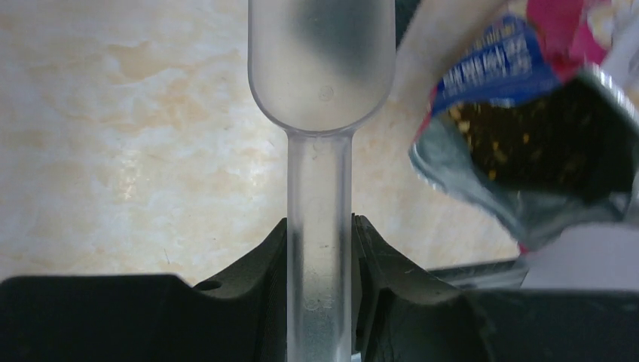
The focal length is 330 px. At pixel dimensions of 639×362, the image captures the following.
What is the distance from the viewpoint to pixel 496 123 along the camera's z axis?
297 millimetres

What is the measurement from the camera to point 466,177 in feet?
0.998

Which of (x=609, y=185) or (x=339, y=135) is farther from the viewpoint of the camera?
(x=609, y=185)

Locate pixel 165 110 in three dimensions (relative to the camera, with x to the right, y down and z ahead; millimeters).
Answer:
(-138, -61, 281)

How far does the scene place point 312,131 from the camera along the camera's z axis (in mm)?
124

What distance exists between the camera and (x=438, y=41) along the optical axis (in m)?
0.397

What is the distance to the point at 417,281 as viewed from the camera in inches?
3.22

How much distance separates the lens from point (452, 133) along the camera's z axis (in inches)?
12.20

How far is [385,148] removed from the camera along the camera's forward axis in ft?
1.380

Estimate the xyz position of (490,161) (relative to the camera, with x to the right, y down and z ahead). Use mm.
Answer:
(154, -19, 300)

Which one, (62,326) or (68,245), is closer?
(62,326)

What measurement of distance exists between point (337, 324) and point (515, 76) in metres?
0.286

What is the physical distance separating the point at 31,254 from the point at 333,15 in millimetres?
318

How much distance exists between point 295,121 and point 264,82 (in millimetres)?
19

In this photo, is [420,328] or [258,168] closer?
[420,328]

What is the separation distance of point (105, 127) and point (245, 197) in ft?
0.462

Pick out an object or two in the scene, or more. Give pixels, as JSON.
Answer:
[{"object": "clear scoop", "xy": [321, 61]}]

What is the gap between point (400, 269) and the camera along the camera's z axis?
9.1 centimetres
